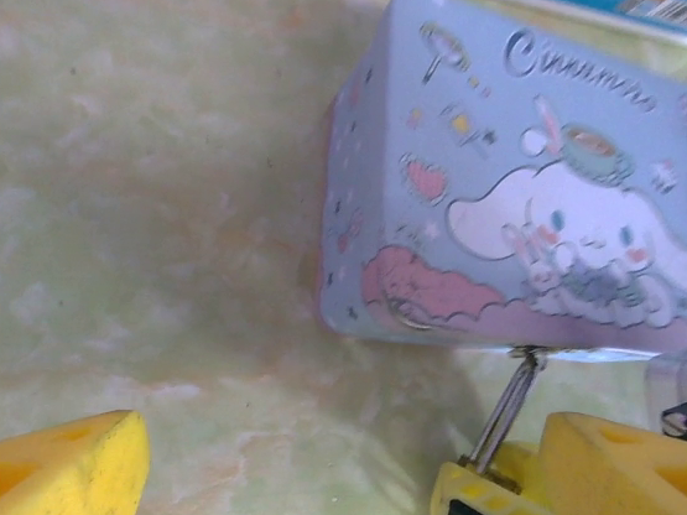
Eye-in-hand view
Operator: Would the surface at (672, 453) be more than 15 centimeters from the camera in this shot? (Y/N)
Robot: N
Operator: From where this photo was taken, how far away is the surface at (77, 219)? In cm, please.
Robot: Around 19.0 centimeters.
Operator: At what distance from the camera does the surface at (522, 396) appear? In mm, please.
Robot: 205 millimeters, roughly.
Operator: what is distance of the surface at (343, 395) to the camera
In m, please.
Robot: Depth: 0.214 meters.
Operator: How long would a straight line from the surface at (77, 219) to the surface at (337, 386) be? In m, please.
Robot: roughly 0.128 meters
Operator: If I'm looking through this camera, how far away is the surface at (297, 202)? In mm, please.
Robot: About 226 millimeters.
